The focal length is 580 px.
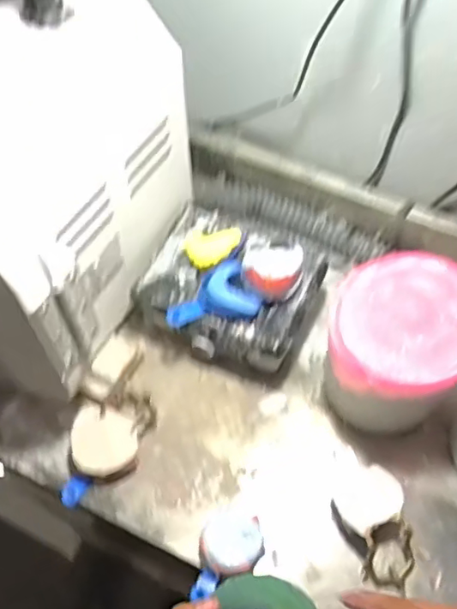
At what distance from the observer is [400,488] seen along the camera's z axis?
0.625 m

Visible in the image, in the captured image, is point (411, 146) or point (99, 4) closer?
point (99, 4)

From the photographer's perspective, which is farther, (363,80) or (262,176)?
(262,176)

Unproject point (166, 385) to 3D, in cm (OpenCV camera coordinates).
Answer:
(-8.0, 10.9, 75.8)

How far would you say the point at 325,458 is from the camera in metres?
0.676

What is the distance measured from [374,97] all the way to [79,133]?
32.3cm

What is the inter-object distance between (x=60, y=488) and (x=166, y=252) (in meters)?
0.322

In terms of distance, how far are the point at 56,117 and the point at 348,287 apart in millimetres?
341

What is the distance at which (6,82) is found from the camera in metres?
0.609

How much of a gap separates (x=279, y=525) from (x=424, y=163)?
18.63 inches

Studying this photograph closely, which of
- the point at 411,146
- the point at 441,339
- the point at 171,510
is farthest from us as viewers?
the point at 411,146

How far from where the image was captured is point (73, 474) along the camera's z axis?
69.4cm

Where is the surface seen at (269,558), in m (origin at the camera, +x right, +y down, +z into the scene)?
(0.047, 0.293, 0.629)

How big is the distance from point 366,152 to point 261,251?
17.6 centimetres

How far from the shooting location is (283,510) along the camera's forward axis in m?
0.656

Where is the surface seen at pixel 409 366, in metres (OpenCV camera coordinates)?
(0.180, 0.062, 0.564)

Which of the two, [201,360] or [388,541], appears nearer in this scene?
[388,541]

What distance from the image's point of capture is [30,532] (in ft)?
4.867

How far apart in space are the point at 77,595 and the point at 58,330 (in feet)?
3.652

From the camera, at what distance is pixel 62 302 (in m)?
0.552

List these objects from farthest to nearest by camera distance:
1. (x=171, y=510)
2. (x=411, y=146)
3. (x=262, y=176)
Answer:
(x=262, y=176), (x=411, y=146), (x=171, y=510)

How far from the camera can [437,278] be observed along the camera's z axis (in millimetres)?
611

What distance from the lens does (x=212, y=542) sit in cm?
61.2
